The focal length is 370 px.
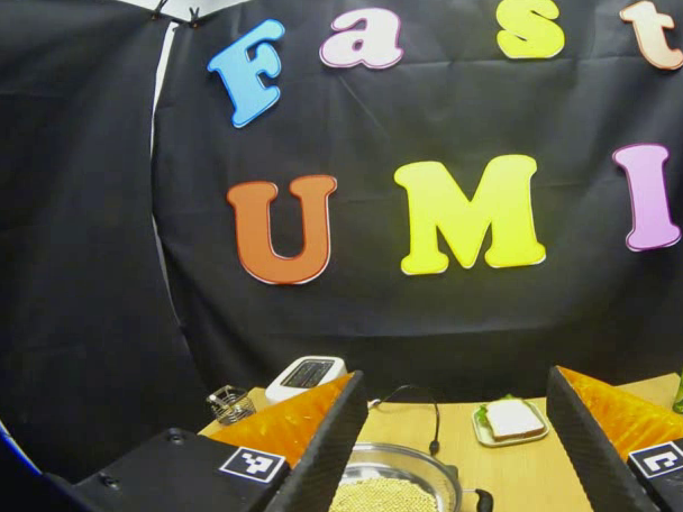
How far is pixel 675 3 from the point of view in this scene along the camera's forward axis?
1.432 feet

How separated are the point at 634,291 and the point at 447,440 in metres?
0.601

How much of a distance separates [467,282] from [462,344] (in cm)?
17.7

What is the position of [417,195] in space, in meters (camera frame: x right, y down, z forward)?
(0.172, -0.157, 0.801)

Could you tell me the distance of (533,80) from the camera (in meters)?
0.676

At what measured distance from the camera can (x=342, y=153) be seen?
0.841 meters

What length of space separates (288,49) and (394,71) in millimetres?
331

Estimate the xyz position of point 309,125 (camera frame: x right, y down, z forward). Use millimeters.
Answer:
(-99, -365, 857)

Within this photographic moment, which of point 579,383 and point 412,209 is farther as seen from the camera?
point 412,209

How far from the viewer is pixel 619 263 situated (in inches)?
25.87

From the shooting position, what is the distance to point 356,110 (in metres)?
0.818

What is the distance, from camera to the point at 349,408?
0.131 m

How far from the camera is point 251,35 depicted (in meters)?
0.872

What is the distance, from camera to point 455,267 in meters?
0.793

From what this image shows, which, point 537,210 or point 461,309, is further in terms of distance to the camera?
point 461,309

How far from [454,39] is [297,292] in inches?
32.66
